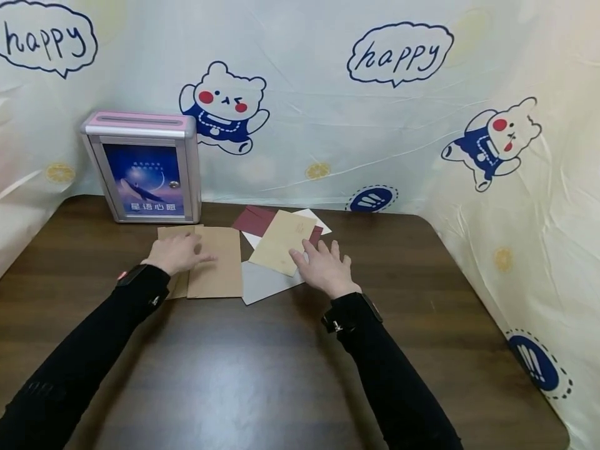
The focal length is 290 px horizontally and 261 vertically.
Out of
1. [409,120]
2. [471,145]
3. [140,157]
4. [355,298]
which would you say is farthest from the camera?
[471,145]

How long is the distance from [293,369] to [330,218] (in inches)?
19.07

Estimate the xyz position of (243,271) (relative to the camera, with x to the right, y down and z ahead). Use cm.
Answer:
(-12.6, 11.4, 64.1)

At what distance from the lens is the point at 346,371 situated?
1.773 feet

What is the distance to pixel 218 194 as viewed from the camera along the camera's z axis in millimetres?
785

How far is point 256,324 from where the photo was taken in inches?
21.80

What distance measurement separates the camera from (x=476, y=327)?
2.162ft

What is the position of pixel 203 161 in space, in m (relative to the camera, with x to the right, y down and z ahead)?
(-0.236, -0.173, 0.691)

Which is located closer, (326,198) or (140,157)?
(140,157)

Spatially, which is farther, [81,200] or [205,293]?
[81,200]

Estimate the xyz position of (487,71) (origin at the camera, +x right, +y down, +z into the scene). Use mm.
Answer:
(367, -339, 622)

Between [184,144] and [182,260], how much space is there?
25.1 centimetres

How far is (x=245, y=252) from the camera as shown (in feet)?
2.241

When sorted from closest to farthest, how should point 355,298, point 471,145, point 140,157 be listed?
1. point 355,298
2. point 140,157
3. point 471,145

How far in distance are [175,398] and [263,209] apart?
52.7 cm

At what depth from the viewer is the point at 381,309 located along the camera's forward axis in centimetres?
65.1

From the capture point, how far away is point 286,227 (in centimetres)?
76.9

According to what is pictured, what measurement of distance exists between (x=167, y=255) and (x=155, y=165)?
0.228 m

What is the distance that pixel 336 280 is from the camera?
1.633 ft

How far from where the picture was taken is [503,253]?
63.5cm

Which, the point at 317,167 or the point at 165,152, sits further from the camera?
the point at 317,167

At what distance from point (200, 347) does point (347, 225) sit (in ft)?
1.769

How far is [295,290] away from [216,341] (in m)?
0.204
